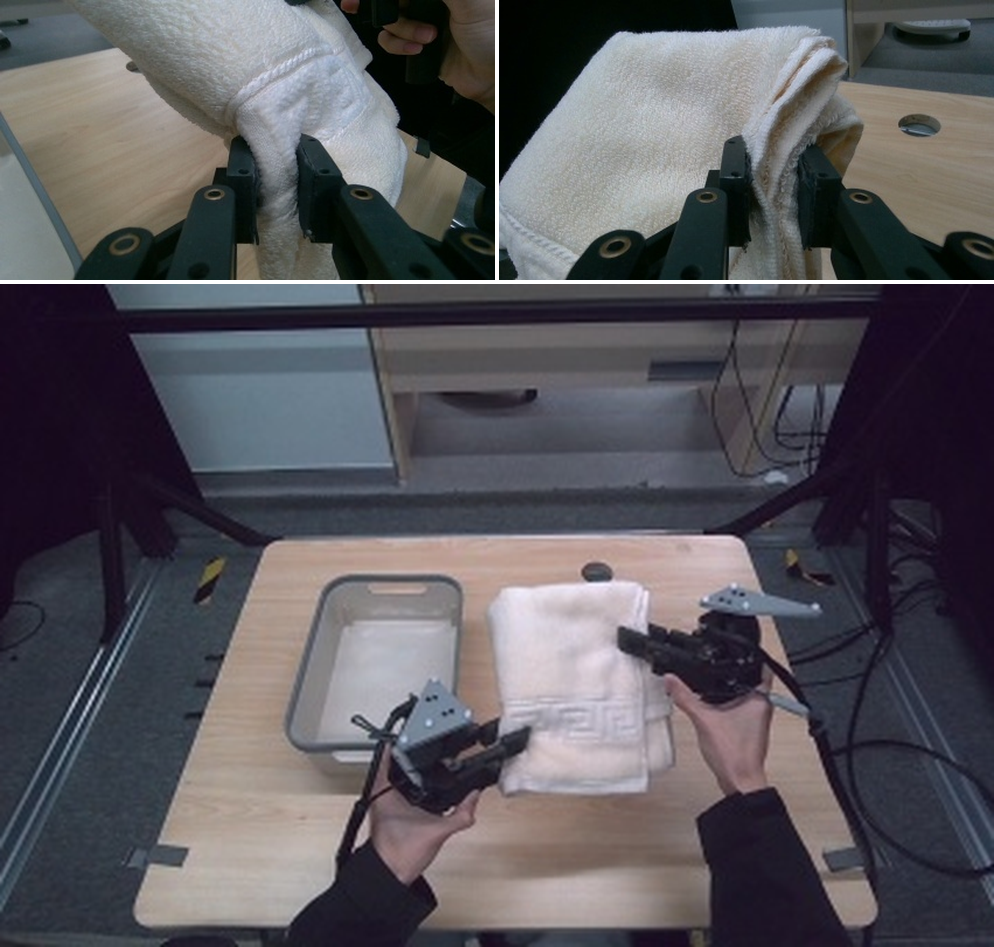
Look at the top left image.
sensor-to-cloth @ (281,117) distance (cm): 9.2
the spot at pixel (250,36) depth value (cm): 8.8
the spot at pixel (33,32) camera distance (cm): 160.3
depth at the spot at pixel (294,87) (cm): 9.5
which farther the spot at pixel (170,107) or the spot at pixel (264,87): spot at pixel (170,107)
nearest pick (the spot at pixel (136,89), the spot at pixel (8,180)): spot at pixel (8,180)
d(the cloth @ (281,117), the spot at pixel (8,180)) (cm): 30.8
